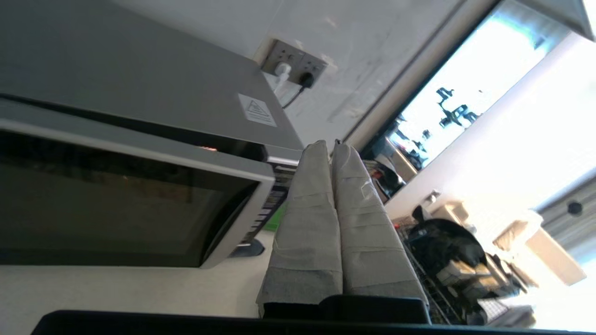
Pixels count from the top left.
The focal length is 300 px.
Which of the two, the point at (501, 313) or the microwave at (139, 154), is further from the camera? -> The point at (501, 313).
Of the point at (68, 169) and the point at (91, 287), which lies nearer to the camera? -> The point at (68, 169).
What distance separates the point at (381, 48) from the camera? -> Around 80.5 cm.
